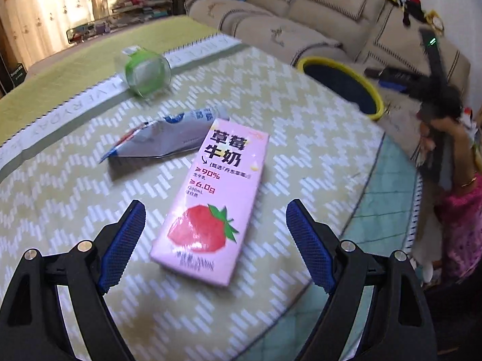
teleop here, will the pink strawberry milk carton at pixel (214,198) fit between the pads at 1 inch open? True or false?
False.

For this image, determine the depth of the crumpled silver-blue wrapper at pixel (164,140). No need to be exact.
7 inches.

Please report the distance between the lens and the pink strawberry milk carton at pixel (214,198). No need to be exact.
5 inches.

